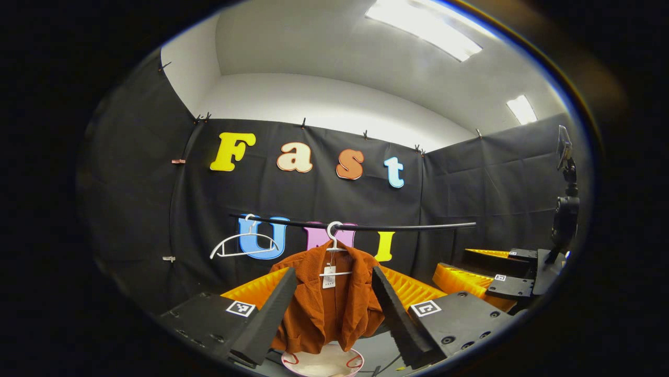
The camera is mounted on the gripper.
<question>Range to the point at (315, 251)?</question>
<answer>41 centimeters.</answer>
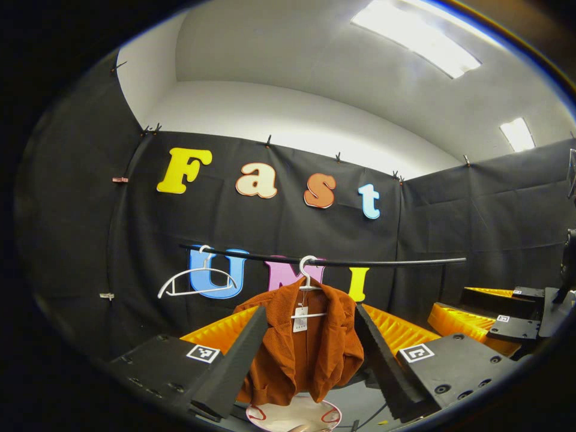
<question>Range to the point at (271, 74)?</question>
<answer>165 centimeters.</answer>
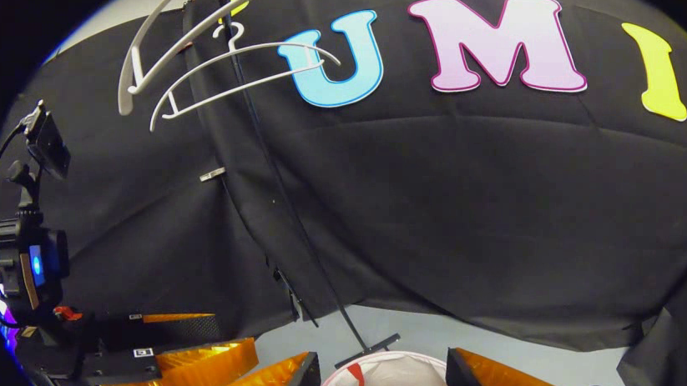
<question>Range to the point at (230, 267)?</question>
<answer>108 centimeters.</answer>
